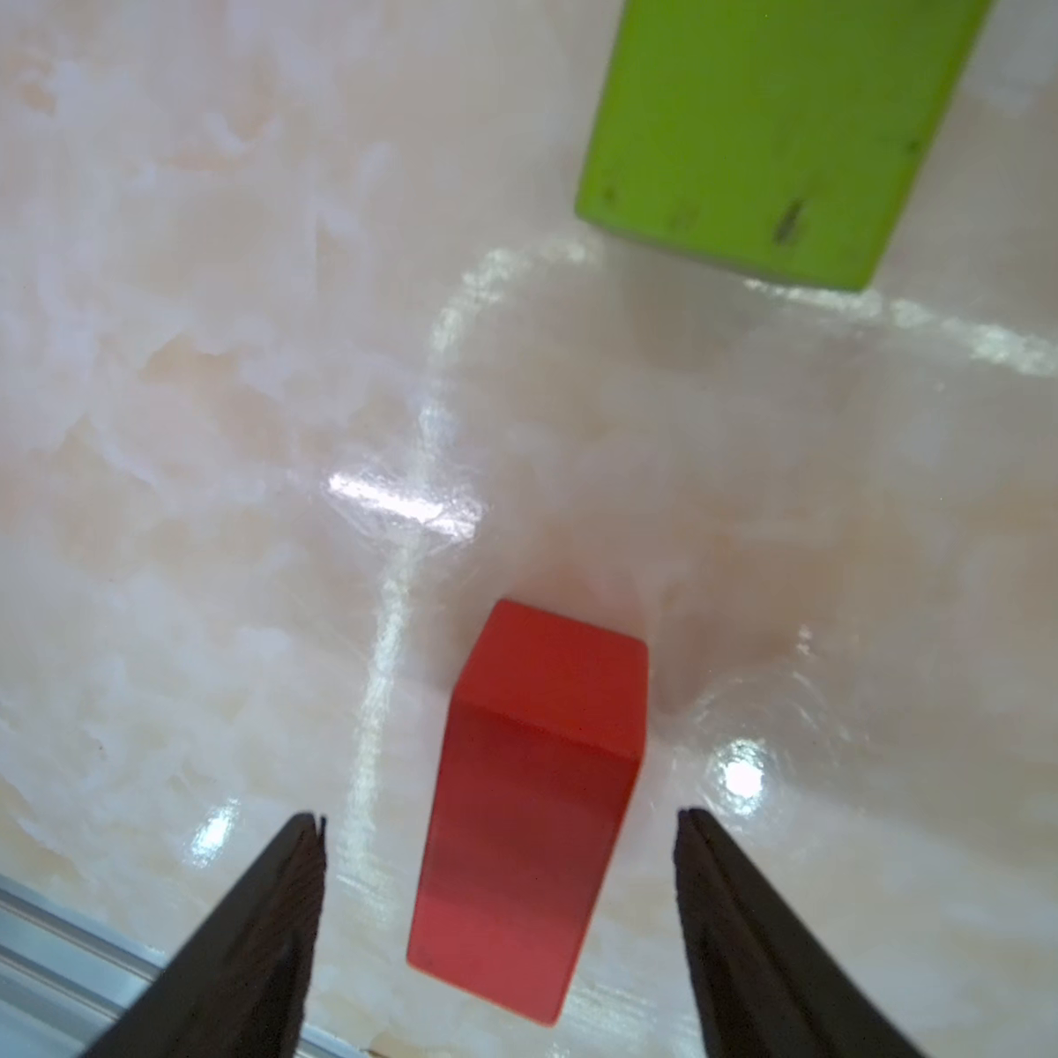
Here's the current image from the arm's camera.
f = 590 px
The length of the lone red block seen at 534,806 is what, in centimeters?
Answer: It measures roughly 6.7 cm.
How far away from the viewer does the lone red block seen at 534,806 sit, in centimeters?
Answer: The depth is 9.2 cm.
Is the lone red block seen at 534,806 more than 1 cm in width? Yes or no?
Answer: yes
